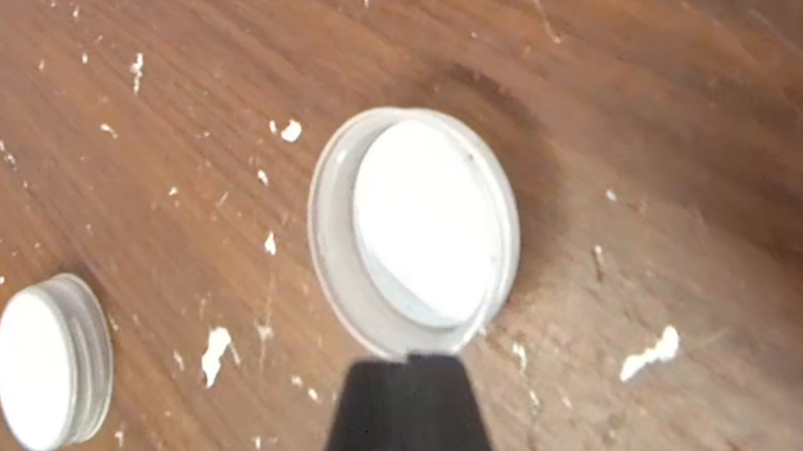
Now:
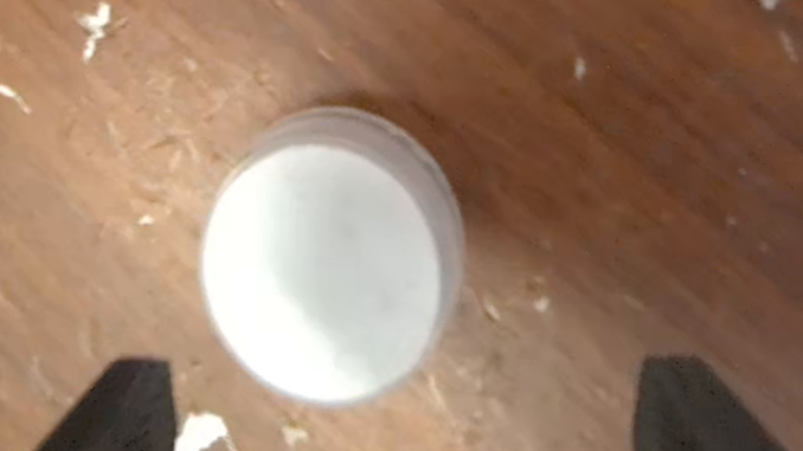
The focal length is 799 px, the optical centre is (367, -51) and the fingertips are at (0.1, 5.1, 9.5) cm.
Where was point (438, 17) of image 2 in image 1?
out of view
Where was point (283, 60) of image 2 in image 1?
[221, 55]
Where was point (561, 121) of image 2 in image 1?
[364, 39]
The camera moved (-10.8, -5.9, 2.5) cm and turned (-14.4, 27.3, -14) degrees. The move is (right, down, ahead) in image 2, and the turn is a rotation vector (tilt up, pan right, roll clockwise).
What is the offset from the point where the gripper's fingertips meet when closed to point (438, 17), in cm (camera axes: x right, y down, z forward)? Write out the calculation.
In image 1: out of view, so can't triangulate
Depth ≈ 12.7 cm
Right of the camera = (x - centre x) × depth / focal length = (438 - 367) × 12.7 / 799 = 1.1 cm
Down from the camera = (y - centre y) × depth / focal length = (17 - (-51)) × 12.7 / 799 = 1.1 cm
Offset = (right, down, depth) - fingertips = (1.1, 1.1, 12.7) - (0.1, 5.1, 9.5) = (1.0, -4.0, 3.2) cm
Between the fingers? no
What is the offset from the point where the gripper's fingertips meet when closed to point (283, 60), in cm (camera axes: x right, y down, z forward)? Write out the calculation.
In image 1: (221, 55)
Lens distortion: small
Without the rotation = (221, 55) rotated by (14.4, -27.3, 14) degrees = (-251, -252)
Disparity in x = -251 - 283 = -534 px
Pixels from centre = -251 - 367 = -618 px
Depth = (focal length × move right - pixels from centre × move ahead) / disparity = (799 × (-10.8) - (-618) × 2.5) / (-534) = (-8629.2 - (-1545)) / (-534) = -7084.2 / (-534) = 13.3 cm
Right of the camera = (x - centre x) × depth / focal length = (283 - 367) × 13.3 / 799 = -1.4 cm
Down from the camera = (y - centre y) × depth / focal length = (60 - (-51)) × 13.3 / 799 = 1.8 cm
Offset = (right, down, depth) - fingertips = (-1.4, 1.8, 13.3) - (0.1, 5.1, 9.5) = (-1.5, -3.3, 3.8) cm
Between the fingers? no
